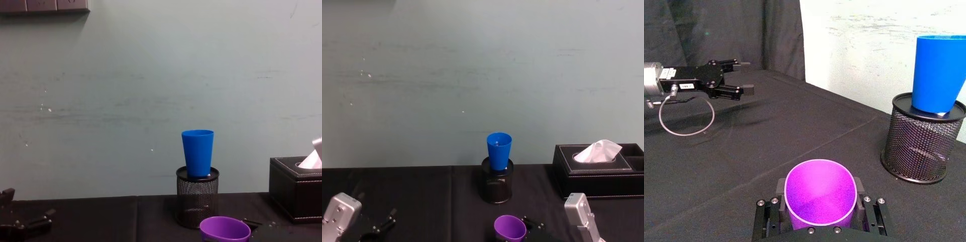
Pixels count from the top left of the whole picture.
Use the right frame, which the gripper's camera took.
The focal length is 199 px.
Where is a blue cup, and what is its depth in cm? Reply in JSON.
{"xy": [938, 75], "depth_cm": 21.1}
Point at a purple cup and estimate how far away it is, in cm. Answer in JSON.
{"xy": [818, 194], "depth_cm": 17.4}
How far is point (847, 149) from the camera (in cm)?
33.7
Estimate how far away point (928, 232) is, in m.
0.204
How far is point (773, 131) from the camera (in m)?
0.398
